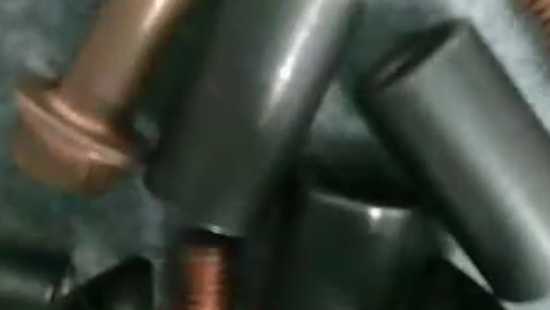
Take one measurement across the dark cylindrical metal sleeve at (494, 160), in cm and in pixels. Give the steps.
True size ≈ 1.7 cm
Opposite edges: (434, 203), (542, 126)
Size in the image = √((542 − 434)² + (203 − 126)²) = 133 px
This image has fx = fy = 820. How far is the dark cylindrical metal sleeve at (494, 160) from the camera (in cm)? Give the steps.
Depth = focal length × true size / size in the image = 820 × 1.7 / 133 = 10.5 cm
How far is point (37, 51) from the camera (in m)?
0.124
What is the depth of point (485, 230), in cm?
10.8
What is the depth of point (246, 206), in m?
0.112
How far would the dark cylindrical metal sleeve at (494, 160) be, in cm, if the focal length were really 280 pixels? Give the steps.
Depth = focal length × true size / size in the image = 280 × 1.7 / 133 = 3.6 cm
